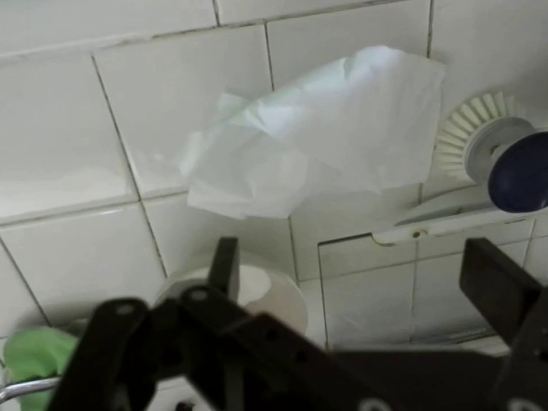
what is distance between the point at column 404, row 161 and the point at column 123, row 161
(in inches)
Around 8 in, point to point.
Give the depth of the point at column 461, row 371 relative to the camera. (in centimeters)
That's 9 cm.
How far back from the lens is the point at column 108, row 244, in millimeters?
339 mm, roughly.
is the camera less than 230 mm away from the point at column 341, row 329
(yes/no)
No
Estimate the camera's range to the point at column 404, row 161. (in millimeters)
It's 333 mm away.
